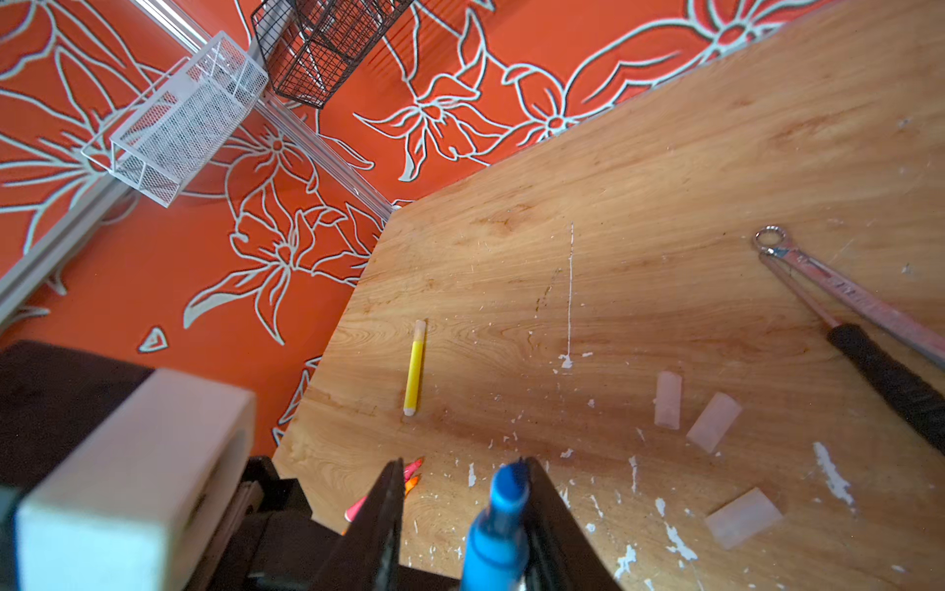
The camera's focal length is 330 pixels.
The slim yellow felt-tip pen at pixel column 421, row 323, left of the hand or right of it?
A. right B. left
B. left
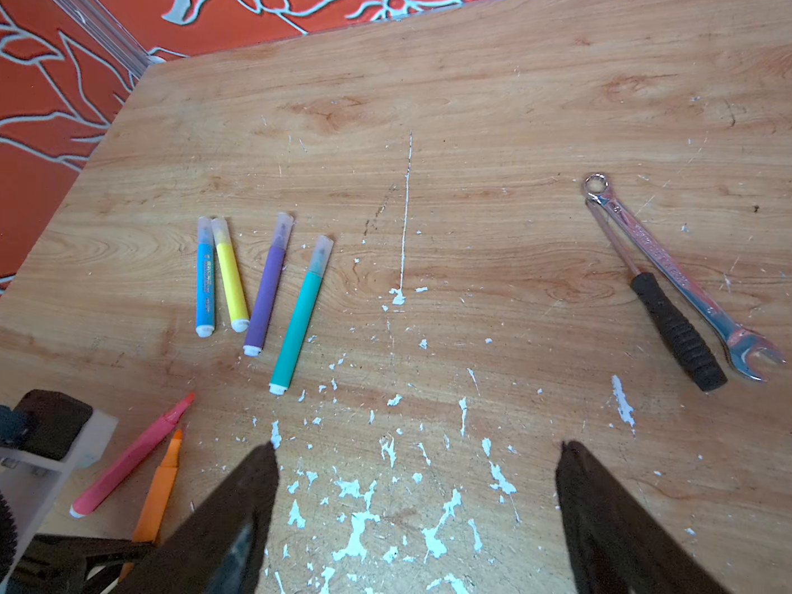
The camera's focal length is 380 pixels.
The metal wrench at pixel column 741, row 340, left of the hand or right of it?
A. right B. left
A. right
